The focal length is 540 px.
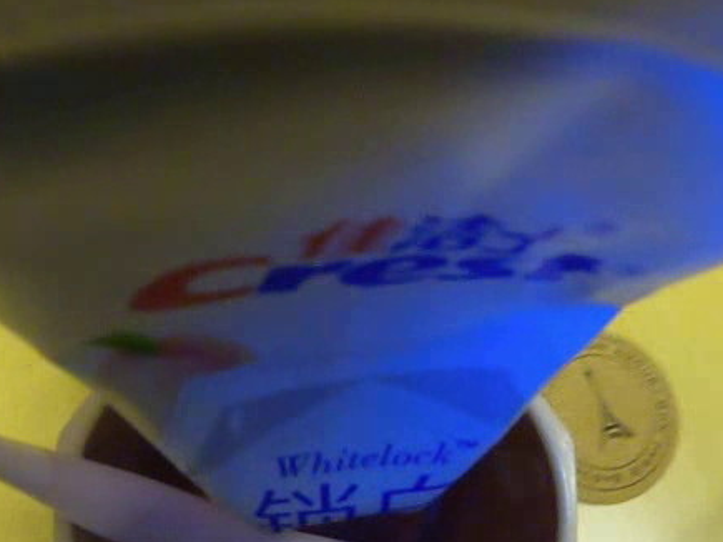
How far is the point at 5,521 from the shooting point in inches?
6.94

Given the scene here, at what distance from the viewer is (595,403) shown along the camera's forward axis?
22.7 centimetres

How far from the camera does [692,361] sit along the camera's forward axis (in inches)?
9.63

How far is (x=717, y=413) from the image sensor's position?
229mm

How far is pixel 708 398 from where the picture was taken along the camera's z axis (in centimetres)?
23.4

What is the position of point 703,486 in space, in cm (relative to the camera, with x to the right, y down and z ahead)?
(17.6, 10.9, 20.6)

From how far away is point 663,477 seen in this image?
20.8cm

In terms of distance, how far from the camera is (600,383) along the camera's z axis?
23.3cm

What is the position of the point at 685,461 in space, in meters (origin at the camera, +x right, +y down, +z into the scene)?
(0.164, 0.095, 0.213)

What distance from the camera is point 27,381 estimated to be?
8.59 inches

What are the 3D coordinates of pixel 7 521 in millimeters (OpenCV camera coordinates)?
(-162, 120, 176)

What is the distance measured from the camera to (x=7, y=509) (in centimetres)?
18.0
